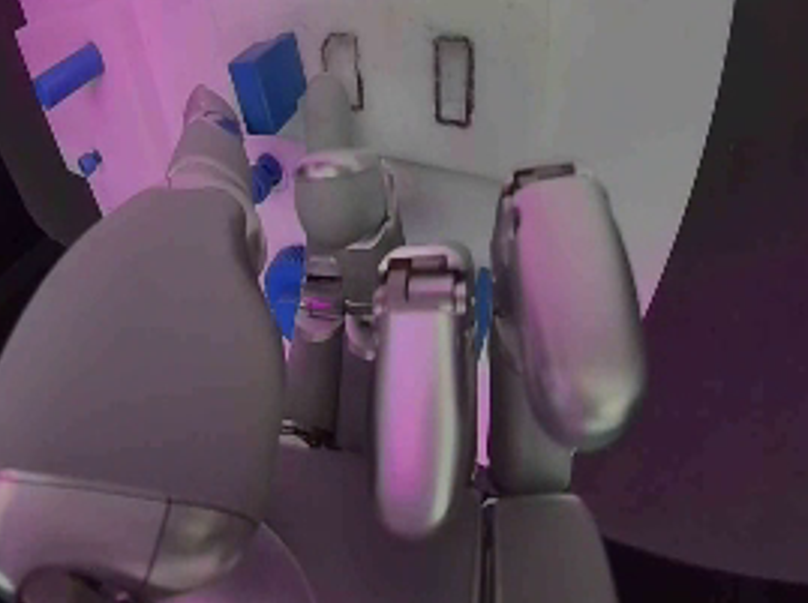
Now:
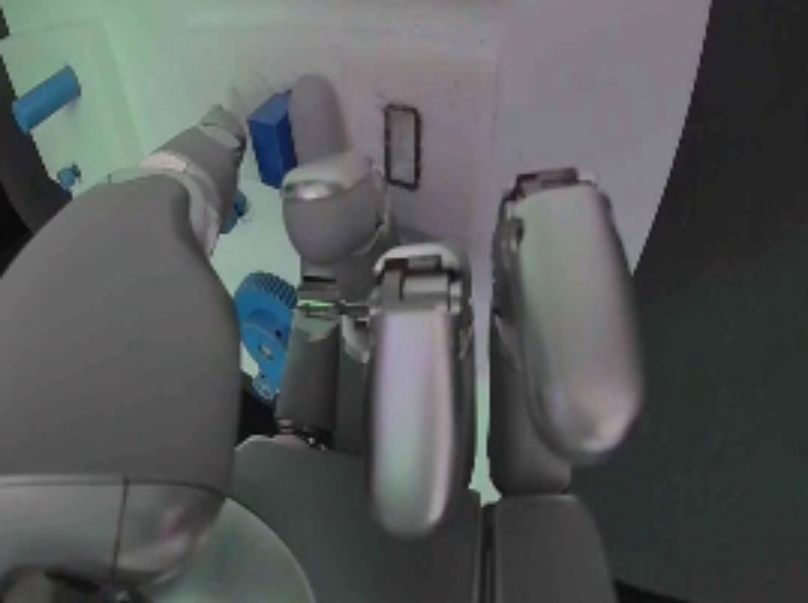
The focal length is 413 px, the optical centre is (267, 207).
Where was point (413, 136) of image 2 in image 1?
[464, 68]
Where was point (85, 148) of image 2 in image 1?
[108, 129]
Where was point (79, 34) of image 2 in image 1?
[103, 7]
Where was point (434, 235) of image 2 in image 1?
[485, 178]
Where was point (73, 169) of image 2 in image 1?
[94, 155]
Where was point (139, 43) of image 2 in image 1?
[167, 9]
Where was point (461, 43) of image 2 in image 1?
out of view
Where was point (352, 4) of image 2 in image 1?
out of view
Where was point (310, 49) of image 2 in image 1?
out of view
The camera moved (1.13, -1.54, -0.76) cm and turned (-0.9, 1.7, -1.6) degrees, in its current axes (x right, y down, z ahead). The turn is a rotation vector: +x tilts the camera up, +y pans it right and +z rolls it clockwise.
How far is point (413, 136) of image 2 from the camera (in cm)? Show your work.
Same point in image 1: (464, 68)
Lens distortion: too large to triangulate
Depth by eye ≈ 12.2 cm
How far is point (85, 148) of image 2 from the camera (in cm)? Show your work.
Same point in image 1: (108, 129)
Lens distortion: too large to triangulate
Depth by eye ≈ 25.8 cm
